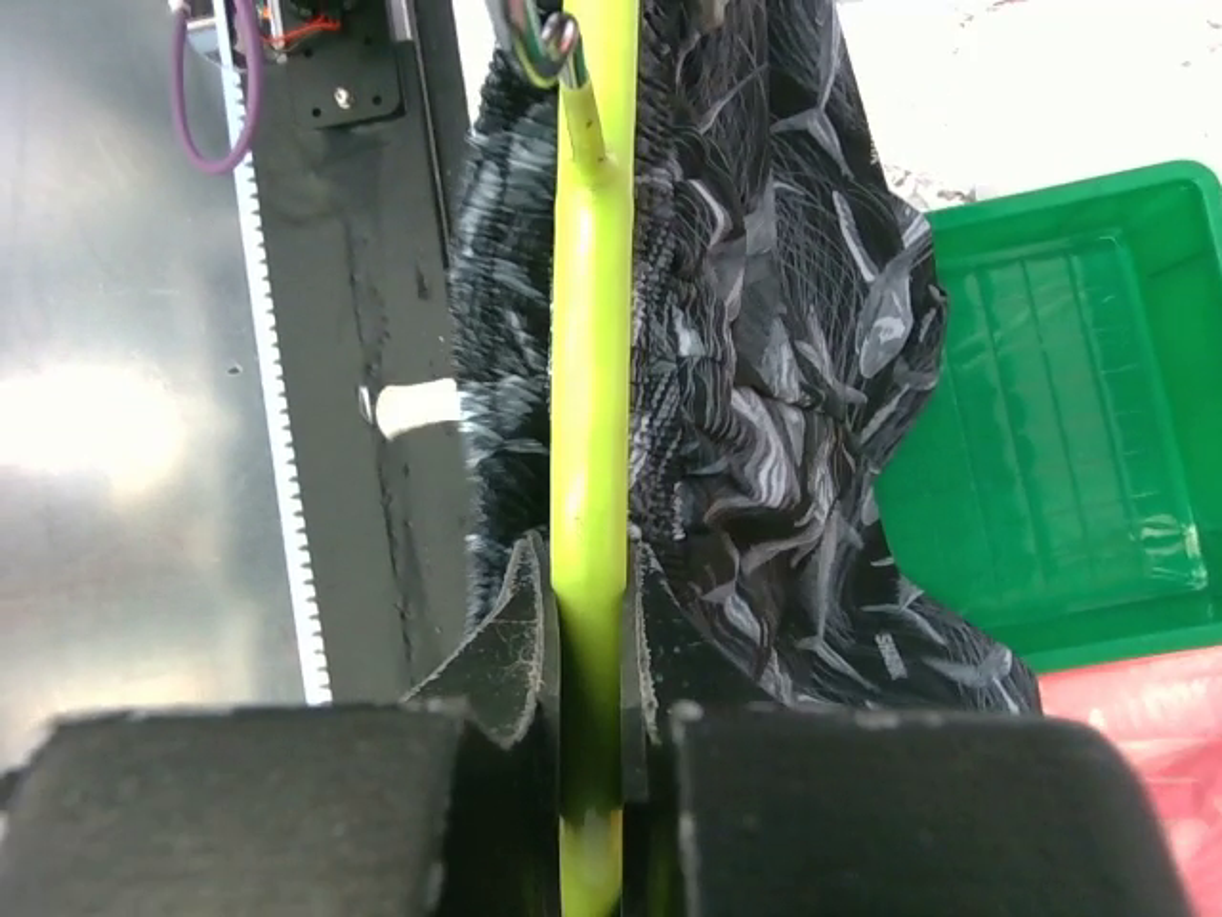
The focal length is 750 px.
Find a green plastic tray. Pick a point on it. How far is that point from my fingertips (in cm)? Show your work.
Where the fingertips would meet: pixel (598, 564), depth ≈ 14.9 cm
Green plastic tray: pixel (1051, 495), depth ≈ 43.8 cm
Ahead = object depth − fingertip depth = 43.8 − 14.9 = 28.9 cm
Right of the fingertips ≈ 26.4 cm
Down from the fingertips ≈ 0.0 cm
Total distance = √(ahead² + right² + down²) = √(28.9² + 26.4² + 0.0²) = 39.1 cm
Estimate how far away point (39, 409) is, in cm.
48.8
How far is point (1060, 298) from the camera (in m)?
0.44
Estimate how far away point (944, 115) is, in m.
0.46
